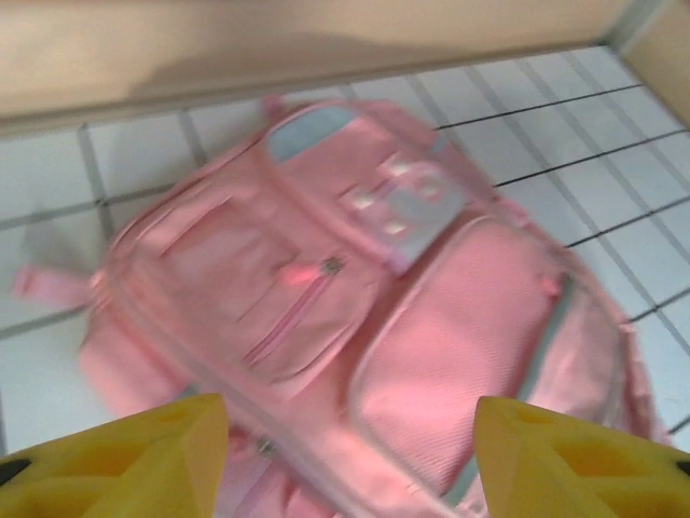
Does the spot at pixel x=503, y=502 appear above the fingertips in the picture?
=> nope
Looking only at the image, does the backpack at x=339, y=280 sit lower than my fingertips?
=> nope
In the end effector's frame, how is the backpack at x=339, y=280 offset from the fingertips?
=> left by 0.5 centimetres / down by 7.5 centimetres / forward by 19.9 centimetres
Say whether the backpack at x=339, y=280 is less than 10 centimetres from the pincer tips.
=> nope
